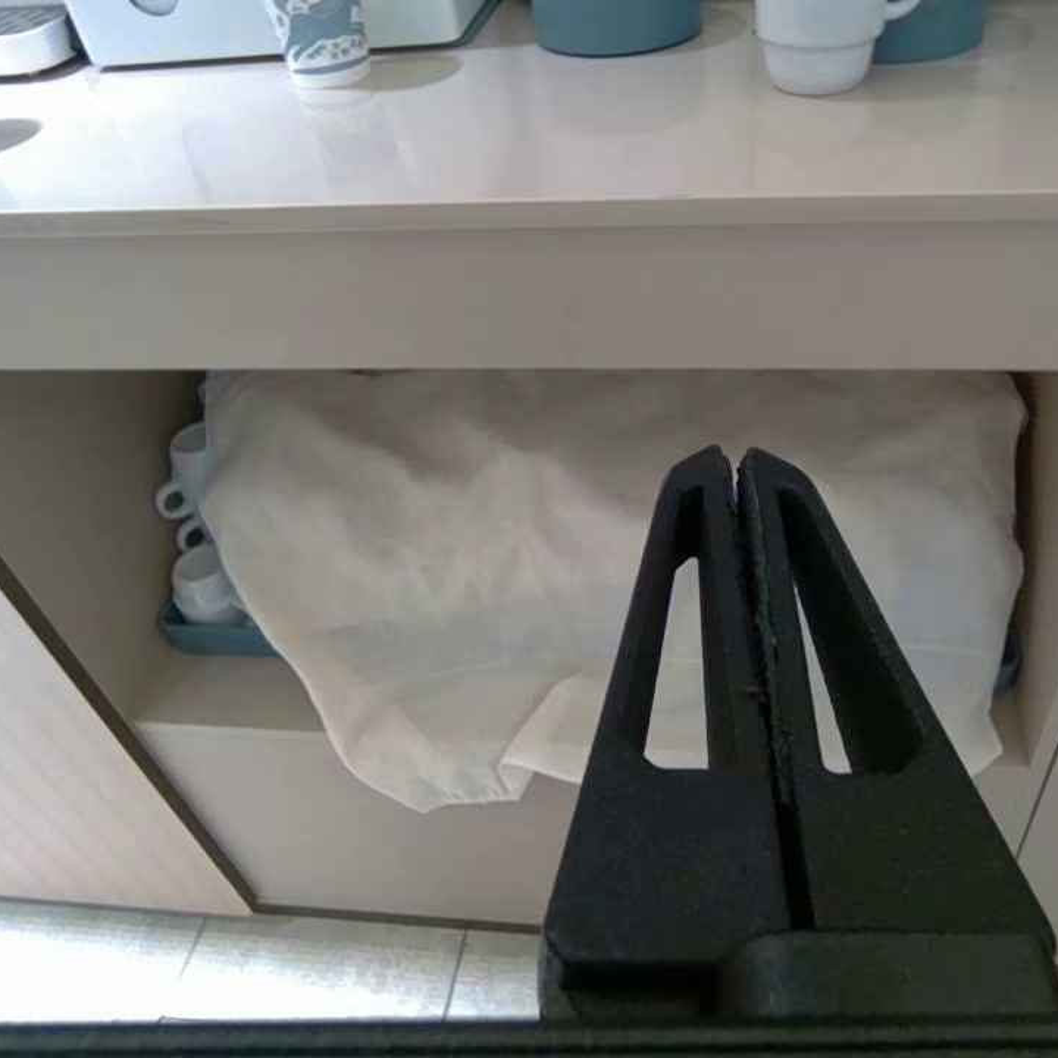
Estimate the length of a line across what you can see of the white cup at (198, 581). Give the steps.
True span ≈ 7.2 cm
Edges: (186, 553), (217, 623)
Span in the image = √((217 − 186)² + (623 − 553)²) = 77 px
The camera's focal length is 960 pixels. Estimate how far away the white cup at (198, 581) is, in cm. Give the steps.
Depth = focal length × true span ÷ span in the image = 960 × 7.2 ÷ 77 = 89.8 cm
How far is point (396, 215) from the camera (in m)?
0.50
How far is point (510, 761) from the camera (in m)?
0.82
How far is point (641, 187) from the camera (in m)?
0.49
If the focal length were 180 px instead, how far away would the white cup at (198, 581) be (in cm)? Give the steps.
Depth = focal length × true span ÷ span in the image = 180 × 7.2 ÷ 77 = 16.8 cm
